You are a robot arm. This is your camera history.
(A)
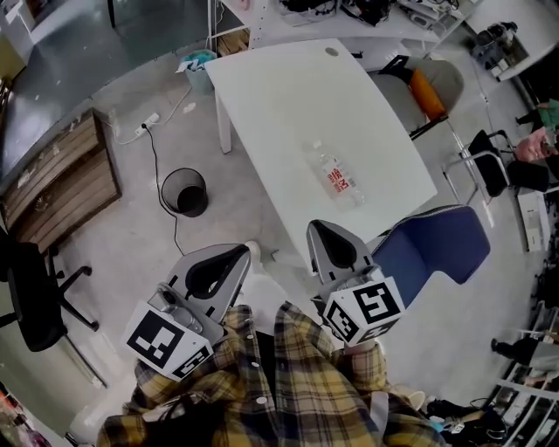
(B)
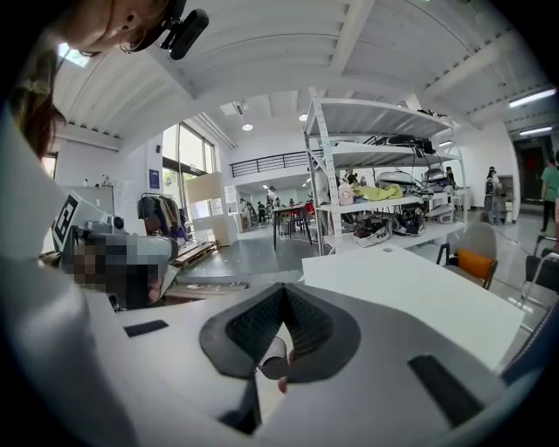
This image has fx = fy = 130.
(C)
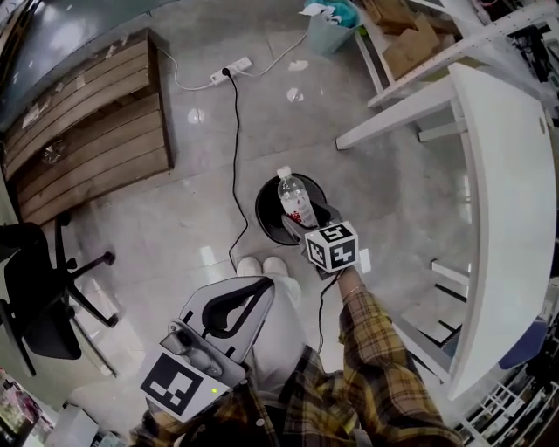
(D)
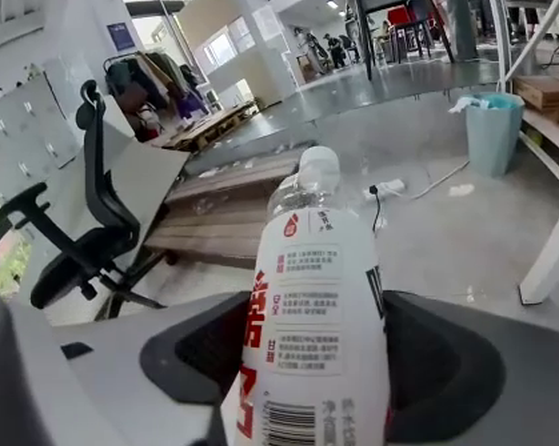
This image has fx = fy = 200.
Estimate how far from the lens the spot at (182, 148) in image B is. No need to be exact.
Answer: ~3.7 metres.
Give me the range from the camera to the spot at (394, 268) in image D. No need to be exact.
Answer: ~0.5 metres.
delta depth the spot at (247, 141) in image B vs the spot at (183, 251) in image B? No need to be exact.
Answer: ~4.2 metres.
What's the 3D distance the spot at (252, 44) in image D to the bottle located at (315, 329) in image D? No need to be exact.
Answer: ~3.0 metres.
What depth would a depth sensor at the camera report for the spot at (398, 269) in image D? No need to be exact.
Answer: ~0.5 metres.
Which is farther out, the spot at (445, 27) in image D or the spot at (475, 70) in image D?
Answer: The spot at (445, 27) in image D.
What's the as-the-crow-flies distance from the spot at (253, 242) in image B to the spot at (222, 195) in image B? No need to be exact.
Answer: ~1.4 metres.
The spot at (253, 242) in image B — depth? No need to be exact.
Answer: ~3.1 metres.
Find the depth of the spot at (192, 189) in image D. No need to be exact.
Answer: ~1.3 metres.
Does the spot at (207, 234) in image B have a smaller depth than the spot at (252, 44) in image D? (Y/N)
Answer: N.
